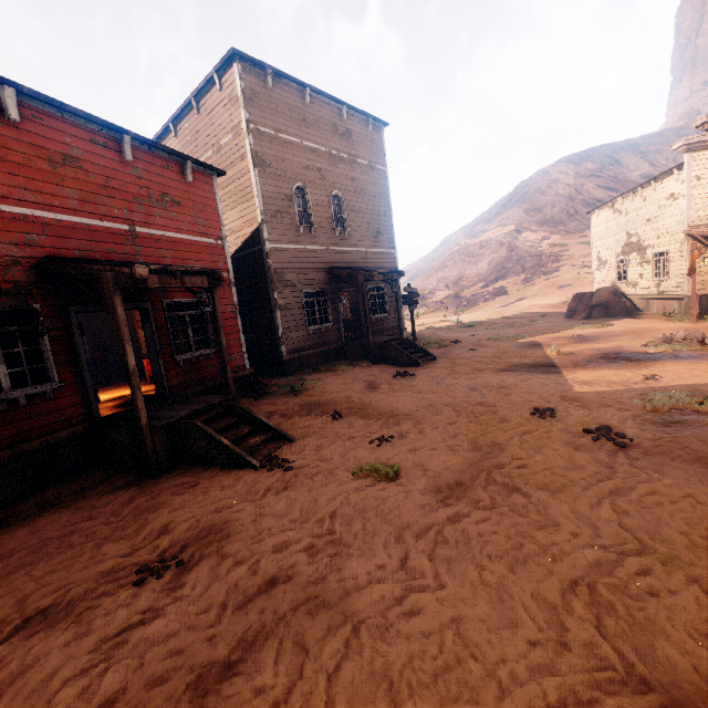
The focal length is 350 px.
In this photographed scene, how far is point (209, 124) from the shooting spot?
13.3m

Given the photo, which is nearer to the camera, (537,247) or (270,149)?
(270,149)

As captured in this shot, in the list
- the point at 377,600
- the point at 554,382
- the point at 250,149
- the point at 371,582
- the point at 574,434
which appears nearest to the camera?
the point at 377,600

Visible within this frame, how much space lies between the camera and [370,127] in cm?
1666

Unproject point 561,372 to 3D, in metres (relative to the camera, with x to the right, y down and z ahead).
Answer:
(5.77, 0.51, 9.84)

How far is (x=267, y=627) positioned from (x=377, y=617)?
94 centimetres

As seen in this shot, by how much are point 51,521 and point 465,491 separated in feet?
19.6

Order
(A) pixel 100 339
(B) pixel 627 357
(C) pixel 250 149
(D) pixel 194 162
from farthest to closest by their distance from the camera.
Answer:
(A) pixel 100 339
(C) pixel 250 149
(B) pixel 627 357
(D) pixel 194 162

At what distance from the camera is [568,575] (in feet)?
10.1

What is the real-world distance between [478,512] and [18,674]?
14.3 feet

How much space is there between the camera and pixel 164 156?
908 centimetres

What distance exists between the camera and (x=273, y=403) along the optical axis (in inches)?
374

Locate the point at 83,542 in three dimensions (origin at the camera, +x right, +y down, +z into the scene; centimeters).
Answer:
(-348, 243, 455)

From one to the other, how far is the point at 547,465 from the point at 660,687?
9.57ft

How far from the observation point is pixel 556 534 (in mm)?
3588

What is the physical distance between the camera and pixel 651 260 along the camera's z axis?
19719 mm

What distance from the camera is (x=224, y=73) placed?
12.2 m

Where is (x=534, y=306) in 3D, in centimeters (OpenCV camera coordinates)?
(1638, -426, 3206)

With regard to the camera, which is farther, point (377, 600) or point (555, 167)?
point (555, 167)

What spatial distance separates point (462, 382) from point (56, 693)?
9371 mm

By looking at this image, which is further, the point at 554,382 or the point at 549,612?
the point at 554,382

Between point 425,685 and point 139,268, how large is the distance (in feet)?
20.7

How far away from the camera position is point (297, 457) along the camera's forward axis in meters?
6.33
